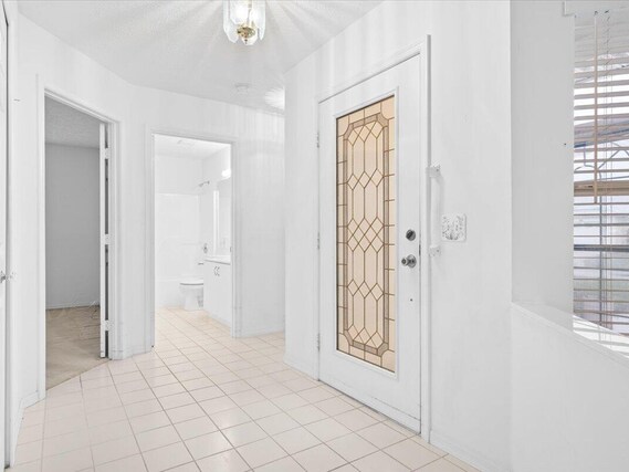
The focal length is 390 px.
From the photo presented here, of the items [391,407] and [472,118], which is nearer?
[472,118]

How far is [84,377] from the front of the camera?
3109 millimetres

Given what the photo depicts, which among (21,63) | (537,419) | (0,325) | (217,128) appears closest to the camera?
(537,419)

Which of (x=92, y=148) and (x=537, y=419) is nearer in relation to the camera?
(x=537, y=419)

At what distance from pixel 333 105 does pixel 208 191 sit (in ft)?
13.0

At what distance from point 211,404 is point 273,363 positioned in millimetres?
927

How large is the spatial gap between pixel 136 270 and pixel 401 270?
8.62 ft

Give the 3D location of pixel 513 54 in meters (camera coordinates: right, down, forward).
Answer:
(0.89, -0.81, 1.77)

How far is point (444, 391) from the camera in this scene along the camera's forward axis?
208cm

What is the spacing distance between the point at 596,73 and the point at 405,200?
3.44 ft

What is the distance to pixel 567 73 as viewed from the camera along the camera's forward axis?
1779mm

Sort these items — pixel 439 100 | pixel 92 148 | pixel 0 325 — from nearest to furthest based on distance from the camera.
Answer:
pixel 0 325 → pixel 439 100 → pixel 92 148

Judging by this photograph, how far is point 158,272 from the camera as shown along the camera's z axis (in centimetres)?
632

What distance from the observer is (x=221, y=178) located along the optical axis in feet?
19.4

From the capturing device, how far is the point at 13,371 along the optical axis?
199 centimetres

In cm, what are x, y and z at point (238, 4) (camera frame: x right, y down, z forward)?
(-41, -123, 205)

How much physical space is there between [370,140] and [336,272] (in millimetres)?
993

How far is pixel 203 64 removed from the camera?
334 cm

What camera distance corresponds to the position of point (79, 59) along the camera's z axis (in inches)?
120

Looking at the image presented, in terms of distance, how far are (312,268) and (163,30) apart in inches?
82.1

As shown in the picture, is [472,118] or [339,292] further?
[339,292]

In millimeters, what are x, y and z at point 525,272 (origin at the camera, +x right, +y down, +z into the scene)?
(939, 163, 1760)

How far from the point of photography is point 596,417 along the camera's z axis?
3.34ft
